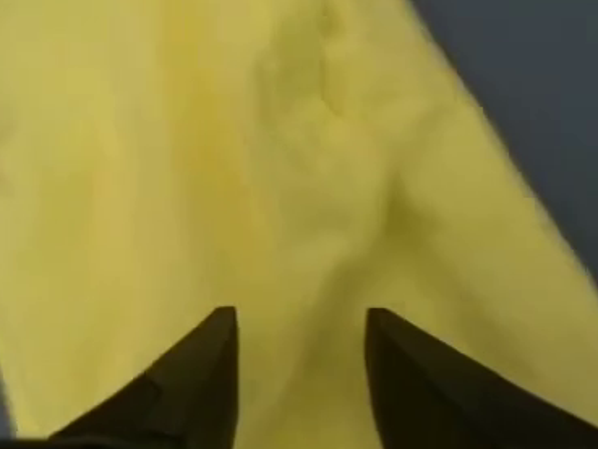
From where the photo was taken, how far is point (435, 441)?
0.074 meters

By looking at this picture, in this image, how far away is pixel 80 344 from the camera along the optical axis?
171mm

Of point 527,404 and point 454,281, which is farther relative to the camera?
point 454,281

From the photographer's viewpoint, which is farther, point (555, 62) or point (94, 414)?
point (555, 62)

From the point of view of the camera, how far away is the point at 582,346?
116 mm

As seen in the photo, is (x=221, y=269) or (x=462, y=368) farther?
(x=221, y=269)

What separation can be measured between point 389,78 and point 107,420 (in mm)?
108

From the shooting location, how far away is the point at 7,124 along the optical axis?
0.190m

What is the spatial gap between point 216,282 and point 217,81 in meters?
0.056

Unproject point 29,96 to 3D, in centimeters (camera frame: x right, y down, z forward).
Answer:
(-9.9, -4.7, 18.5)

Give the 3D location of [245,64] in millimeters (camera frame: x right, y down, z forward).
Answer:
(-15, -44, 143)

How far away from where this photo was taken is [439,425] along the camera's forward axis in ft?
0.240

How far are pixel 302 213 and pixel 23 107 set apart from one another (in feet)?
0.400

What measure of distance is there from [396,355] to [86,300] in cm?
11.9

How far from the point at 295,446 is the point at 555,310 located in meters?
0.070

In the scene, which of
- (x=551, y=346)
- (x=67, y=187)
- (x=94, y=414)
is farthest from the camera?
(x=67, y=187)

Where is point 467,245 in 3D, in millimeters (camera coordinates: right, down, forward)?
(38, 5, 124)

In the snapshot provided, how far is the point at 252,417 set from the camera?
136 millimetres

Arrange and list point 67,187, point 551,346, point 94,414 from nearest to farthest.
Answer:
point 94,414
point 551,346
point 67,187

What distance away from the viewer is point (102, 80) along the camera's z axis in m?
0.169

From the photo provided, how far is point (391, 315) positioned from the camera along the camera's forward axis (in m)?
0.098

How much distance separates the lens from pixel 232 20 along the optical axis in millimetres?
147

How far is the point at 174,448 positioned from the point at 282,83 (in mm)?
108
